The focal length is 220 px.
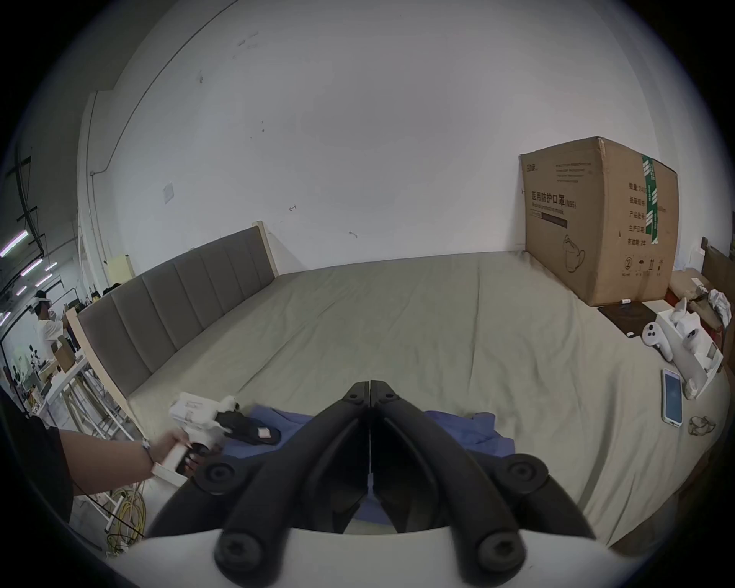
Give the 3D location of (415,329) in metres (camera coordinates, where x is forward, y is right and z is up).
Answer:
(0.547, 0.124, -0.089)

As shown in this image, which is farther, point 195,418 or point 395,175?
point 395,175

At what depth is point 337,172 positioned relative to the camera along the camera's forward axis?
102.8 centimetres

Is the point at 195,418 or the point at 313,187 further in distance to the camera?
the point at 313,187

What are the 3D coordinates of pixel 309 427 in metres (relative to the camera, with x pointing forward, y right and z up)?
(0.069, -0.021, -0.049)

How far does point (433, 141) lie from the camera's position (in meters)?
0.847

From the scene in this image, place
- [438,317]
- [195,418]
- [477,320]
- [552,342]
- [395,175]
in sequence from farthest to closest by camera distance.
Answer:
[395,175] > [438,317] > [477,320] > [552,342] > [195,418]

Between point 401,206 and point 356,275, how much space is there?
0.417m

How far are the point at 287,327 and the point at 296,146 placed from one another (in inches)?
39.27

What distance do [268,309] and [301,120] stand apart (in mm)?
1029

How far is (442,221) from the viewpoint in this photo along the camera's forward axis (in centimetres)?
101.9

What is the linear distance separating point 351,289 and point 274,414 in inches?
23.33

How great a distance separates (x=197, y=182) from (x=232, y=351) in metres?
1.540

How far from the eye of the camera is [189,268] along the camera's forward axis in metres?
0.760

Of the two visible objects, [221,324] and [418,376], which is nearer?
[418,376]

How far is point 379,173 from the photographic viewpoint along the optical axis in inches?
38.76

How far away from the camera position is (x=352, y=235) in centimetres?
116.8

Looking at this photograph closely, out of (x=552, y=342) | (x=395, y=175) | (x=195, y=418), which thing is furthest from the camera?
(x=395, y=175)

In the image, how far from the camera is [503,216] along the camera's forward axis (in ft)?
3.020

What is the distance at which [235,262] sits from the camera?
103.5 centimetres

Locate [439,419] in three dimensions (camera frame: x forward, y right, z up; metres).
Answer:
(0.288, 0.111, -0.193)

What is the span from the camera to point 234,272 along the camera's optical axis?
3.375ft

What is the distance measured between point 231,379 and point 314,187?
1.023 meters
